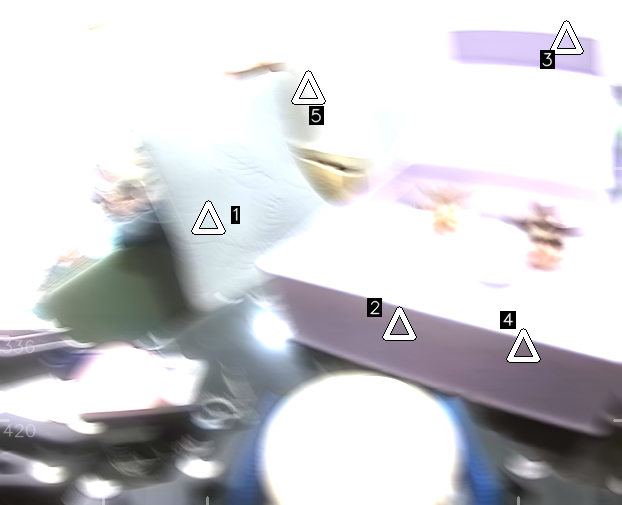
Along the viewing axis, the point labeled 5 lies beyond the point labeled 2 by 81.4 cm.
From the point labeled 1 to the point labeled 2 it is 70.7 cm.
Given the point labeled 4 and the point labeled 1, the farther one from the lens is the point labeled 1.
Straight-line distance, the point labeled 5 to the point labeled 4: 101.7 cm.
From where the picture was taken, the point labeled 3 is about 31.8 cm away.
